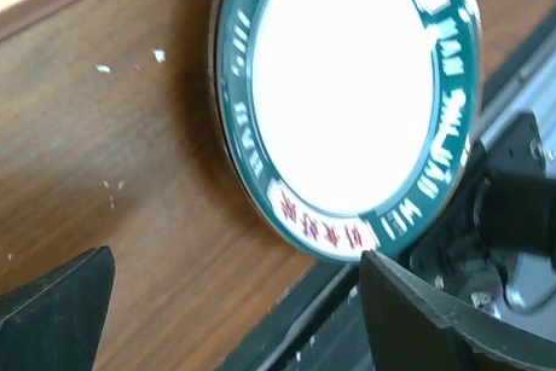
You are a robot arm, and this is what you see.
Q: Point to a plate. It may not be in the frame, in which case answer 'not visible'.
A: [343, 82]
